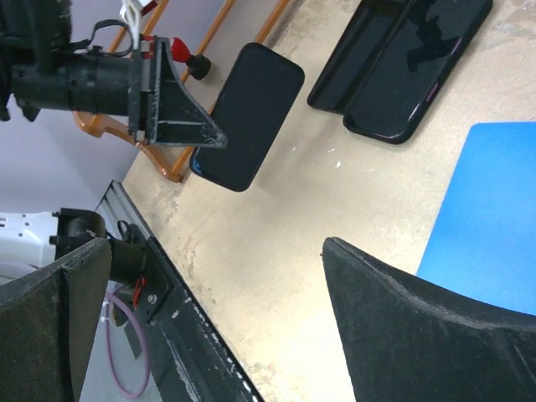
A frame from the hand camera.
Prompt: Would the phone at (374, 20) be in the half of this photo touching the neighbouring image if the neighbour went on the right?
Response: yes

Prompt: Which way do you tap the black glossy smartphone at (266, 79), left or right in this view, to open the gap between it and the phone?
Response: left

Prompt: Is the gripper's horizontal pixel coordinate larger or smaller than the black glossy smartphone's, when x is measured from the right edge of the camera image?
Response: larger

